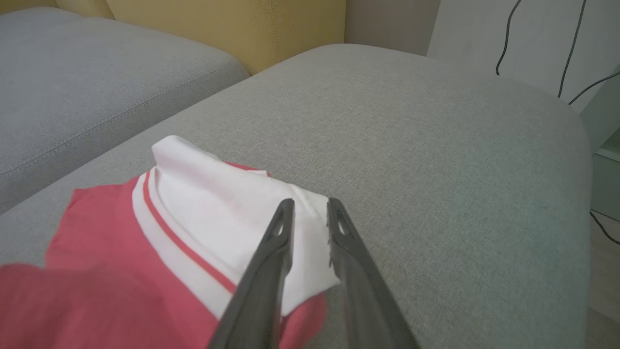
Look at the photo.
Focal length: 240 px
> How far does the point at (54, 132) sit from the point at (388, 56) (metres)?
0.63 m
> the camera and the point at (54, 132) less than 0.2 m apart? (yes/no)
No
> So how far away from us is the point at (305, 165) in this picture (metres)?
0.24 m
